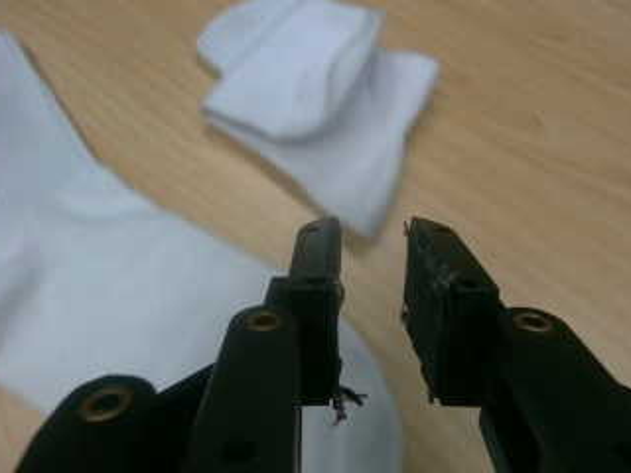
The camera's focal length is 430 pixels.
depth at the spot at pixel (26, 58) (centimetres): 20.8
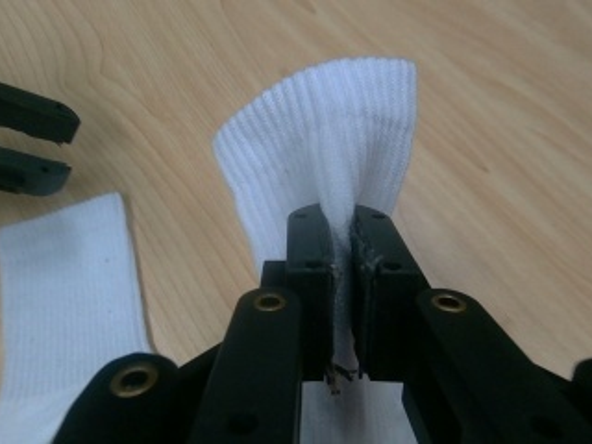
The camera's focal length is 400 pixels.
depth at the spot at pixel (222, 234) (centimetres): 23.2
